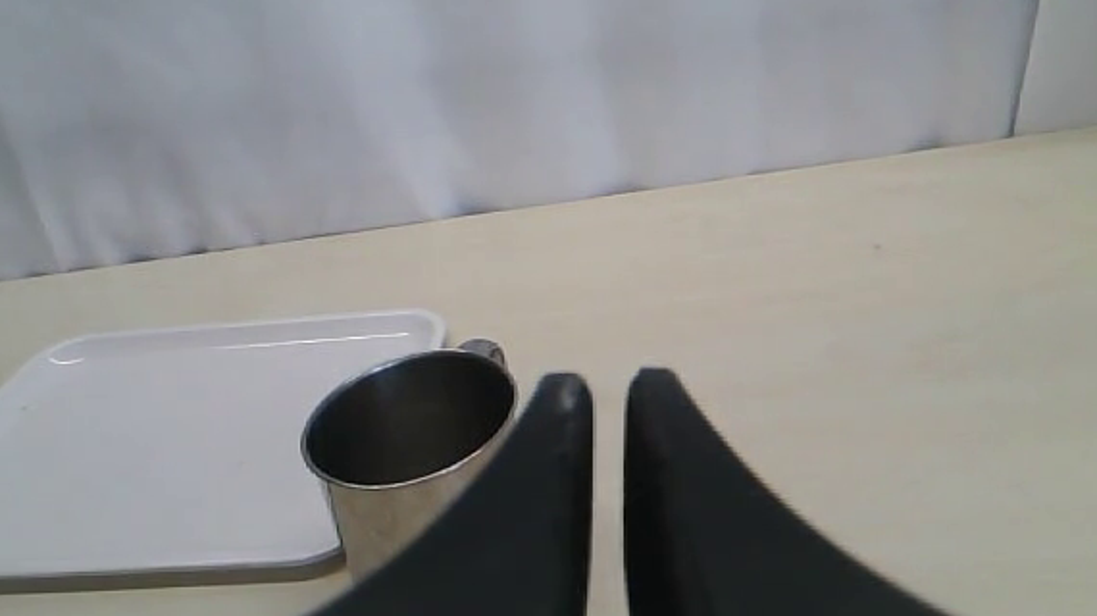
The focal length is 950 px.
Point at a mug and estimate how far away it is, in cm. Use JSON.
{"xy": [399, 439], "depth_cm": 40.8}
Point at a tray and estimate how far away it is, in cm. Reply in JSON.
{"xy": [135, 459], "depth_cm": 50.2}
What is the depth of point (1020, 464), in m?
0.411
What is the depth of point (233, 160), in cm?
70.7
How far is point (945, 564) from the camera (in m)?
0.367
